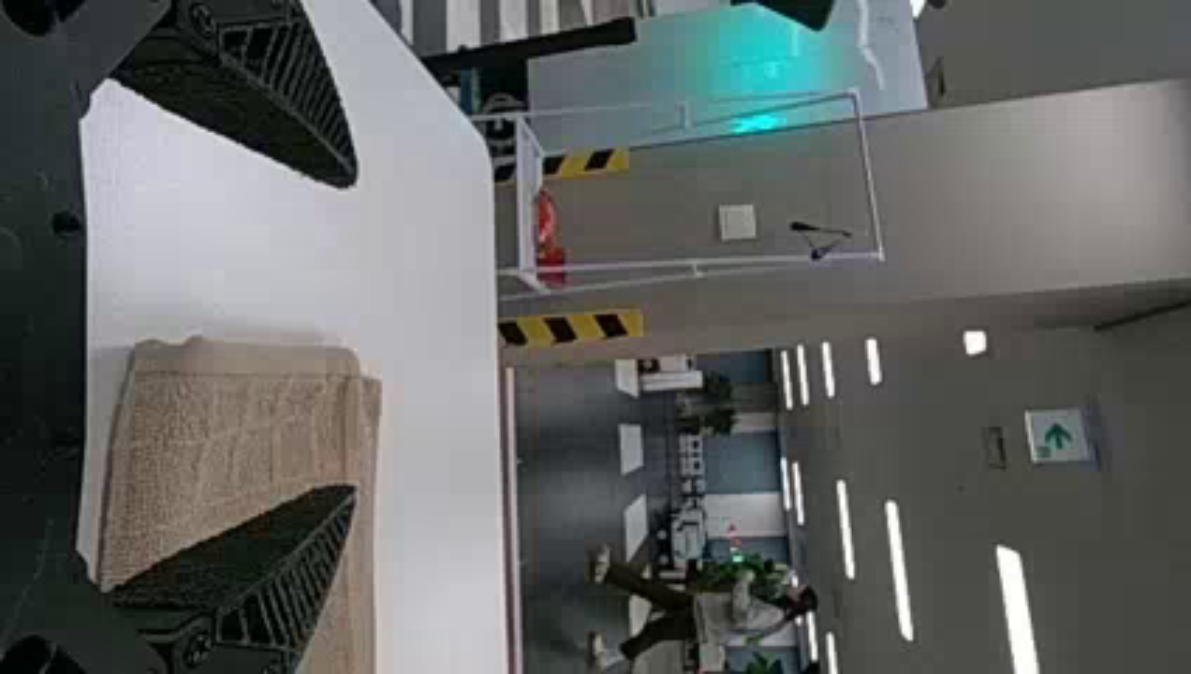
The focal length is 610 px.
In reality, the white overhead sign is 0.23 metres wide.
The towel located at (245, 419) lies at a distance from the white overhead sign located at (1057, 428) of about 3.29 metres.
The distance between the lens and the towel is 0.27 metres.
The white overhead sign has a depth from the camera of 2.68 metres.
